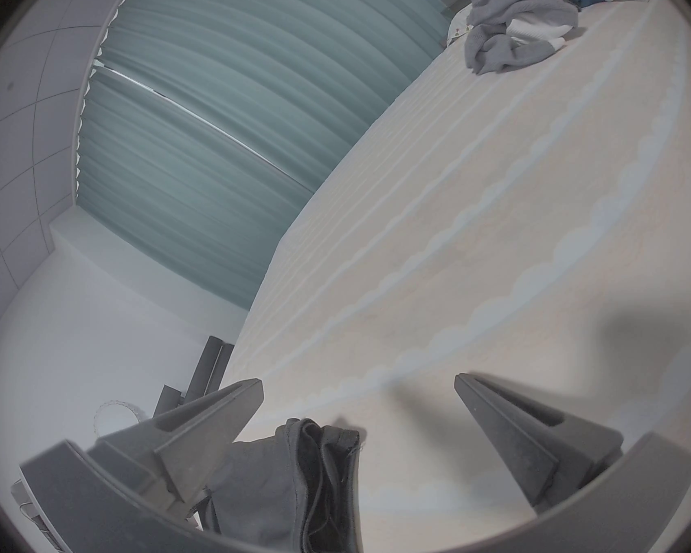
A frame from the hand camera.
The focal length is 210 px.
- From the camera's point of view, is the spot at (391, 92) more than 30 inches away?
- yes
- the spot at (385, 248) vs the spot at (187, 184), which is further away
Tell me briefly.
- The spot at (187, 184) sits farther back.
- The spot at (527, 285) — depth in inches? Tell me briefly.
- About 3.3 inches.
